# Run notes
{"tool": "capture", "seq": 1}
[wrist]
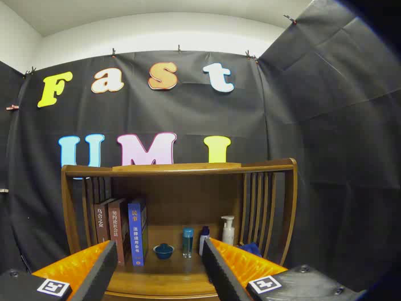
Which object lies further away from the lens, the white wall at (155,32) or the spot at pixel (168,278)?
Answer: The white wall at (155,32).
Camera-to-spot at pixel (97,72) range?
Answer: About 104.3 centimetres.
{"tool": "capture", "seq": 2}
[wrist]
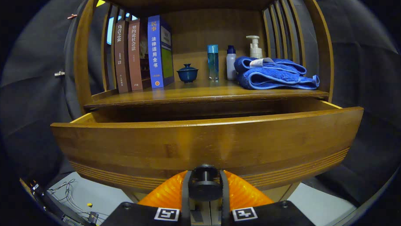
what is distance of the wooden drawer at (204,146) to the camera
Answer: About 14.1 centimetres.
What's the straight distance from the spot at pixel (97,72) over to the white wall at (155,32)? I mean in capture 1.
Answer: About 68.2 centimetres.
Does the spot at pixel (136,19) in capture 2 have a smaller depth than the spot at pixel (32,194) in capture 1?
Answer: Yes.
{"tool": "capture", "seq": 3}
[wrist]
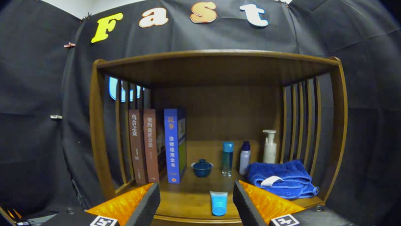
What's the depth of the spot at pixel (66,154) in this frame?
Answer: About 89.0 centimetres.
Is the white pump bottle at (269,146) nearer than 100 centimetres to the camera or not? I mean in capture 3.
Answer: Yes.
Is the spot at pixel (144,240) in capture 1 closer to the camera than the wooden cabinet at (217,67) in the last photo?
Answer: No.
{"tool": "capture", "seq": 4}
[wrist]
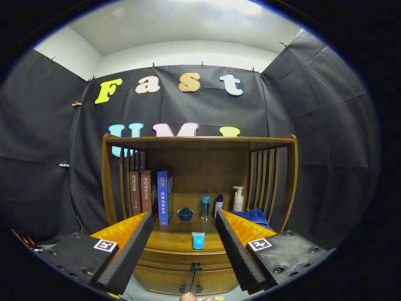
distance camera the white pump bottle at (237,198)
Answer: About 55.4 centimetres.
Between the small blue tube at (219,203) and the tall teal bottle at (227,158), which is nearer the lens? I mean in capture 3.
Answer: The small blue tube.
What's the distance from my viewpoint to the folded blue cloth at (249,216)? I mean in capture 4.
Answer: About 44.1 centimetres.
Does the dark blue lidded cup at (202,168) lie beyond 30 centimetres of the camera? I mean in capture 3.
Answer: Yes.
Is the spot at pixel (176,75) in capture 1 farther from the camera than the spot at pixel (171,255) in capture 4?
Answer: Yes.
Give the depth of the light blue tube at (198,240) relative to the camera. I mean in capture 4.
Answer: About 35.4 centimetres.
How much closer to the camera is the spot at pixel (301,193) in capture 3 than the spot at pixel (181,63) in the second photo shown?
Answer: 24.8 centimetres.
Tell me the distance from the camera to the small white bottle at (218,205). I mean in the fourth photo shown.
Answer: About 55.6 centimetres.
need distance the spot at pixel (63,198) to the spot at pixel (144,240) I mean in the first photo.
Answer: About 33.8 centimetres.
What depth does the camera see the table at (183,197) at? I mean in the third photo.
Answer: About 36.7 centimetres.
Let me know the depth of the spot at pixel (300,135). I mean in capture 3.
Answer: About 43.0 centimetres.
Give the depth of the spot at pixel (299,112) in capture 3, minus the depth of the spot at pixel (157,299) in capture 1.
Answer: 14.2 centimetres.
